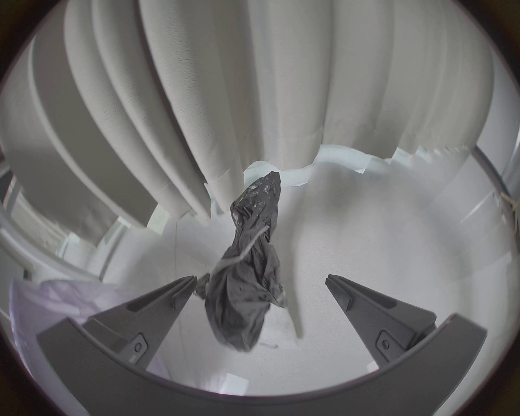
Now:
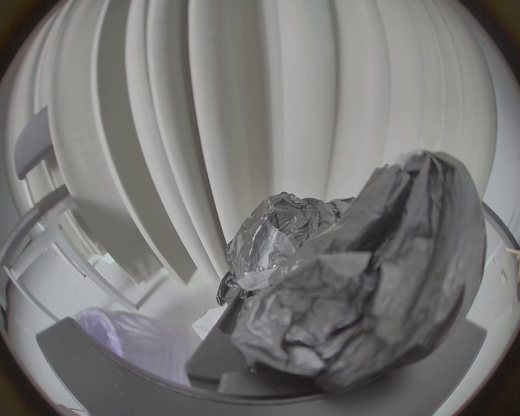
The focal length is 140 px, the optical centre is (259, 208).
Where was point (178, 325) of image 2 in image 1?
[146, 287]
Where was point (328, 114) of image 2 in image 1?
out of view
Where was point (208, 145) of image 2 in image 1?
out of view
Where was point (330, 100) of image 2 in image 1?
out of view
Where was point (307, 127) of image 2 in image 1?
out of view
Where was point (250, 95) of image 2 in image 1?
out of view
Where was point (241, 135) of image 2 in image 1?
out of view
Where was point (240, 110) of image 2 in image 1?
out of view
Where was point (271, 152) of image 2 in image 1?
out of view
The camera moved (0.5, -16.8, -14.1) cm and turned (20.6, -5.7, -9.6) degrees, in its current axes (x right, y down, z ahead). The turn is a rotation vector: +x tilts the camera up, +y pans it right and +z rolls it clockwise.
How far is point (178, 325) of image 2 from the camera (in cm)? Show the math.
Match in image 1: (146, 287)
Lens distortion: too large to triangulate
Depth ≈ 31.4 cm
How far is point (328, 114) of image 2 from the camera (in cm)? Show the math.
Match in image 1: out of view, so can't triangulate
Depth ≈ 20.3 cm
